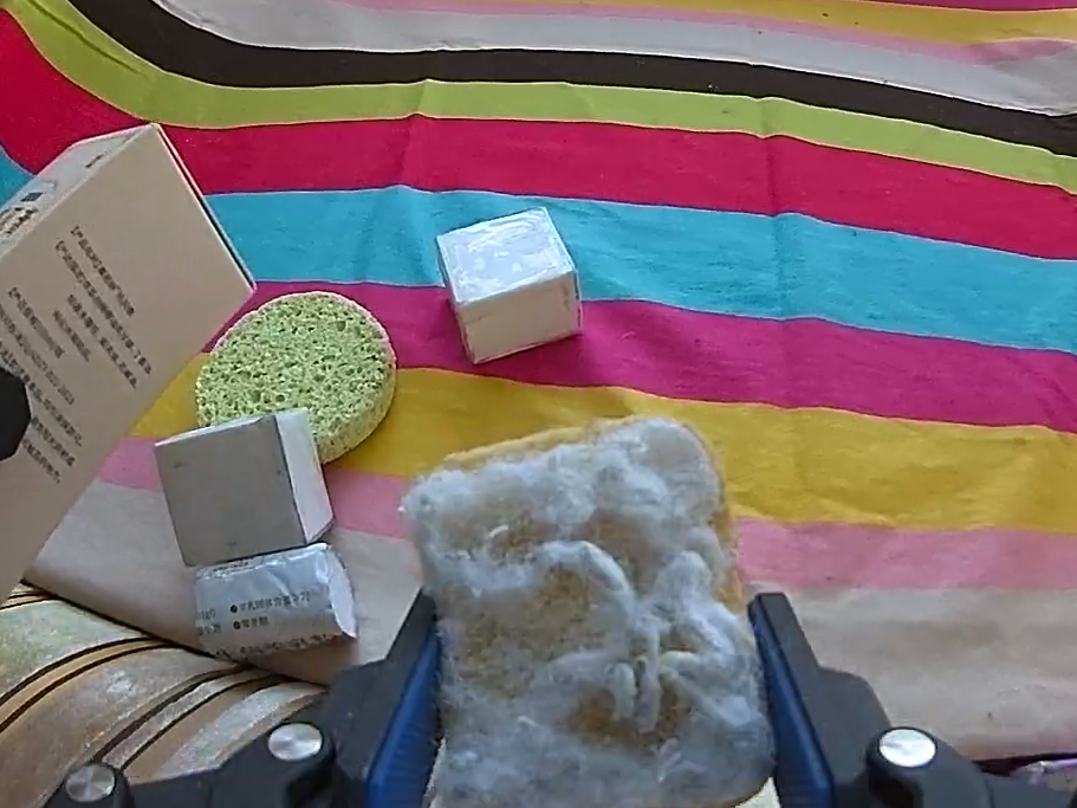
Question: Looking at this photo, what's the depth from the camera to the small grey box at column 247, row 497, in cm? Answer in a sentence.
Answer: In camera coordinates, the small grey box at column 247, row 497 has a depth of 19.3 centimetres.

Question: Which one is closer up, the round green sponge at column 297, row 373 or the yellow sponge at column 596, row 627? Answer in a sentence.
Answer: When the round green sponge at column 297, row 373 and the yellow sponge at column 596, row 627 are compared by distance to the camera, the closer is the yellow sponge.

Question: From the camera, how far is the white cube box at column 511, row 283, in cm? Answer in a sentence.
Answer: From where the picture was taken, the white cube box at column 511, row 283 is about 24.3 centimetres away.

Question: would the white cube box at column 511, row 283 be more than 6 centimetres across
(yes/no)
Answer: No.

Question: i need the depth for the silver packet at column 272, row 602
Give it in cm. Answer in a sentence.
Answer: Seen from the camera, the silver packet at column 272, row 602 lies at a depth of 18.5 centimetres.

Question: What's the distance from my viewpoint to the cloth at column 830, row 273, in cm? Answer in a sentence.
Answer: Relative to the camera, the cloth at column 830, row 273 sits at a depth of 29.1 centimetres.

